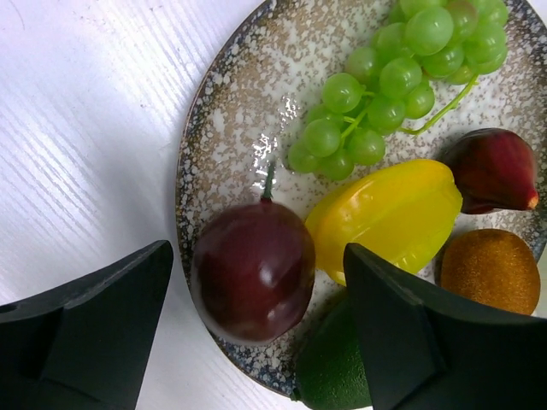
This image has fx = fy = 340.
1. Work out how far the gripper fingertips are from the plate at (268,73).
0.090 m
